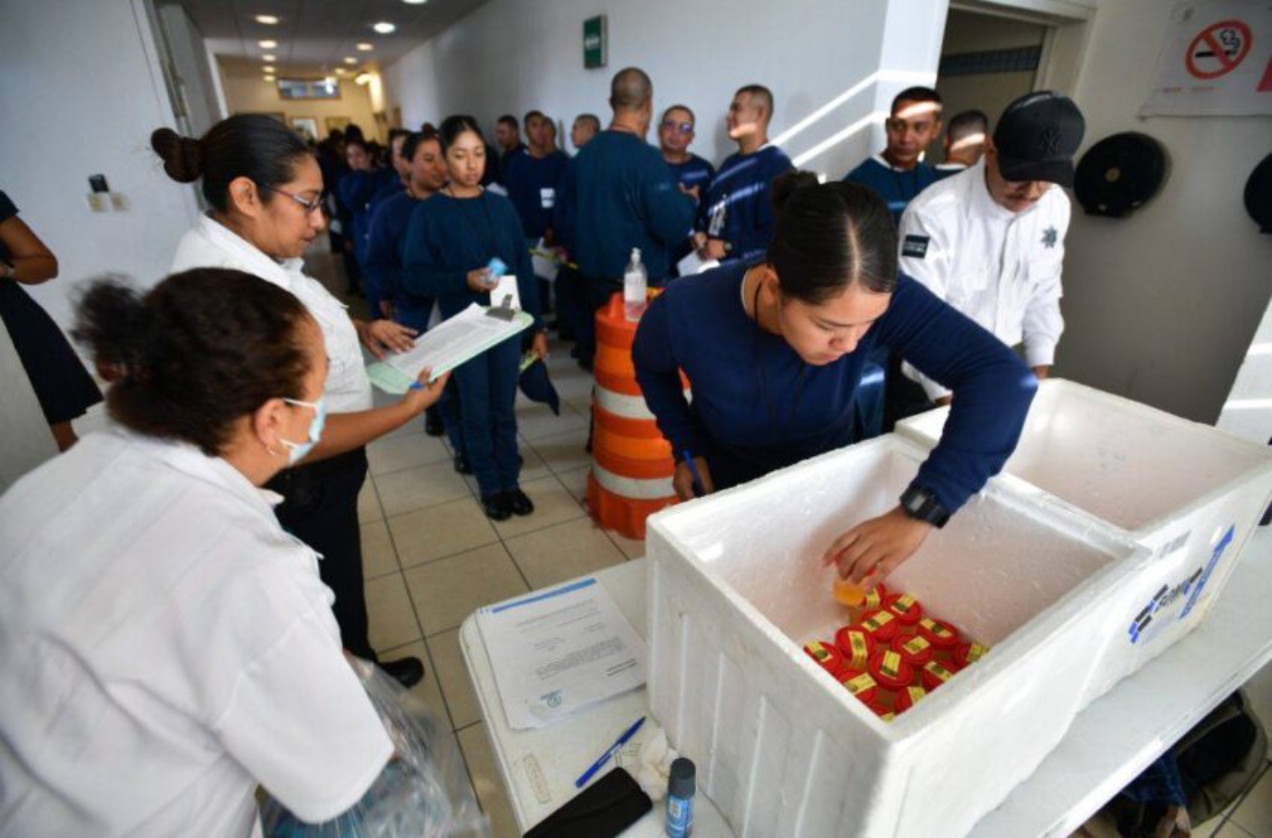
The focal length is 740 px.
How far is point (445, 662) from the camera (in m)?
1.794
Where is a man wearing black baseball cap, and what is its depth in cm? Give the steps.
Position in the image: (998, 237)
Edges: (942, 401), (1046, 90)
Size in pixels = √((1046 − 942)² + (401 − 90)²) = 328 px
Actual size ≈ 70.0 cm
Depth = focal length × actual size ÷ size in pixels = 740 × 70.0 ÷ 328 = 157.9 cm
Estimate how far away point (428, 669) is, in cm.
177.2
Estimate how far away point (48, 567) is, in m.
0.686
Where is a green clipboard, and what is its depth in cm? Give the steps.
Position in the image: (452, 359)
Edges: (371, 382), (526, 313)
Size in pixels = √((526 − 371)² + (382 − 313)²) = 170 px
Actual size ≈ 32.8 cm
Depth = focal length × actual size ÷ size in pixels = 740 × 32.8 ÷ 170 = 142.8 cm
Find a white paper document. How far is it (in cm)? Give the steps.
Position in the image: (560, 653)
Edges: (491, 665), (639, 636)
Size in pixels = √((639 − 491)² + (665 − 636)²) = 151 px
Actual size ≈ 20.8 cm
Depth = focal length × actual size ÷ size in pixels = 740 × 20.8 ÷ 151 = 101.9 cm
